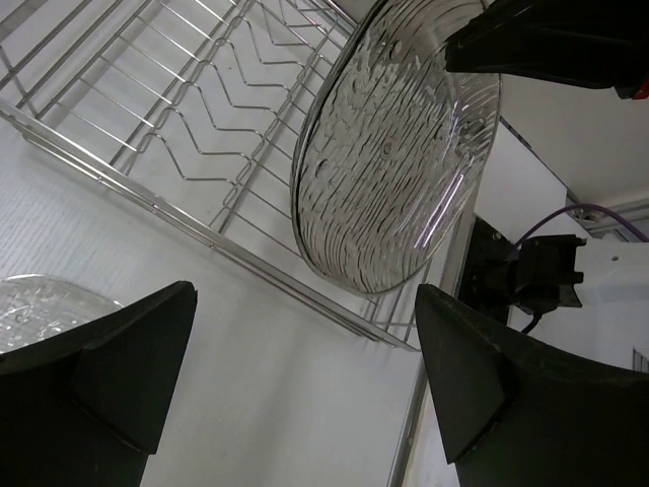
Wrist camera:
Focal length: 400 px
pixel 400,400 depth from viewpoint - 48 cm
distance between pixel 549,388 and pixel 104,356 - 9 cm
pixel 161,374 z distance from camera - 12 cm
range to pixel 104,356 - 9 cm
